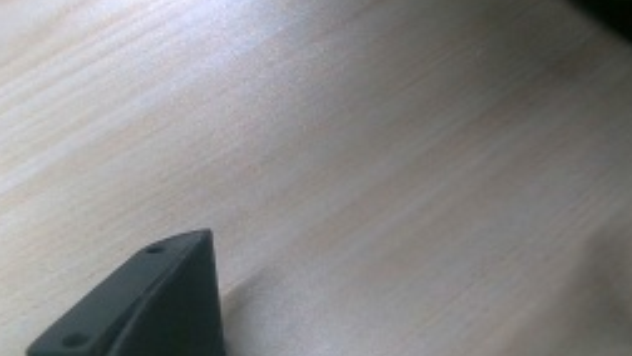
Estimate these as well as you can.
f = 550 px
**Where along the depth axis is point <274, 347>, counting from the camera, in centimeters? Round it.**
10cm

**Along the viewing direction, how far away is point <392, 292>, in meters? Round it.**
0.11m

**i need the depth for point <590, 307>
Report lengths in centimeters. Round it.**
10cm

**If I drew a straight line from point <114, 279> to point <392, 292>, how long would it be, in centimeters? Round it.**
5cm

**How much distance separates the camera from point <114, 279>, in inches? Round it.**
3in

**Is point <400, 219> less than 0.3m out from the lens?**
yes

